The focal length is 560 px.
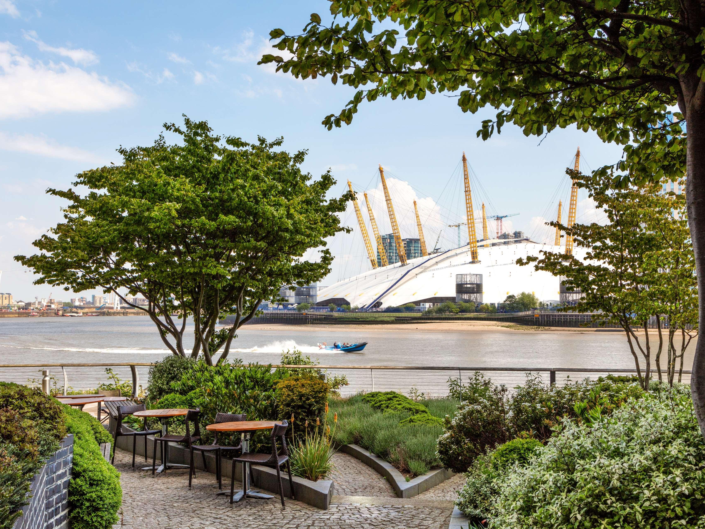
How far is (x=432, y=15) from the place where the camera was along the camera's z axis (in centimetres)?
345

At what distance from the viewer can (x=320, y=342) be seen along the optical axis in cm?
7241

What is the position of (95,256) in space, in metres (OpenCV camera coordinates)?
(-6.54, -0.21, 14.28)

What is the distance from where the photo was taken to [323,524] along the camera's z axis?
19.2 feet

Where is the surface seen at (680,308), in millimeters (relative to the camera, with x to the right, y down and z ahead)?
(6177, 832, 10651)

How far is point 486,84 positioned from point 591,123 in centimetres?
183

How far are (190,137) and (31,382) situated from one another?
932cm

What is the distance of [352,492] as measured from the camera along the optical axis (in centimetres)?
726

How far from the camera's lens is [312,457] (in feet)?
23.7

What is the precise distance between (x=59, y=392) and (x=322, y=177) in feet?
30.7

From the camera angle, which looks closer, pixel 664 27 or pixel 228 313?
pixel 664 27

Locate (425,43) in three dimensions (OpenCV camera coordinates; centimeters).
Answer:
(45, -137, 351)

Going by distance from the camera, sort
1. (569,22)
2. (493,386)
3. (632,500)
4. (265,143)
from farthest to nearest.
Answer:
1. (265,143)
2. (493,386)
3. (569,22)
4. (632,500)

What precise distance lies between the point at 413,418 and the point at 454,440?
2557 mm

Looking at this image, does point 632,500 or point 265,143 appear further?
point 265,143

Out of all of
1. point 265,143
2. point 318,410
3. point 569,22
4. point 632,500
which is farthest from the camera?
point 265,143

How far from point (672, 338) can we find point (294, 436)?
7.89 metres

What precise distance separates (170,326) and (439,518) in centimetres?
1140

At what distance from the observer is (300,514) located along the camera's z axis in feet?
20.3

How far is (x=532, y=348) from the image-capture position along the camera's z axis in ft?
197

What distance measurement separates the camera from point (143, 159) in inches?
602

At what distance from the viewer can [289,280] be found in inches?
627

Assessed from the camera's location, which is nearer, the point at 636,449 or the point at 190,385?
the point at 636,449
